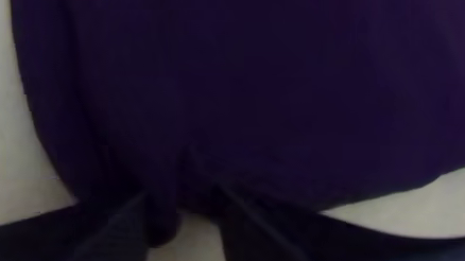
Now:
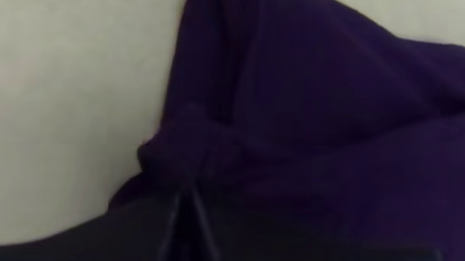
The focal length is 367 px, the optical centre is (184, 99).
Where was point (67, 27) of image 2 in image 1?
out of view
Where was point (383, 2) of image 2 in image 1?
out of view
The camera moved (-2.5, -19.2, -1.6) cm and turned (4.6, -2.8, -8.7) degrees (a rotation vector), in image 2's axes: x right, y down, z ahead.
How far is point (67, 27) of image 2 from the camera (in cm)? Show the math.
Match in image 1: out of view, so can't triangulate
Estimated depth ≈ 16.0 cm
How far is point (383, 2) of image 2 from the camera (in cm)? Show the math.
Match in image 1: out of view, so can't triangulate
Estimated depth ≈ 22.8 cm
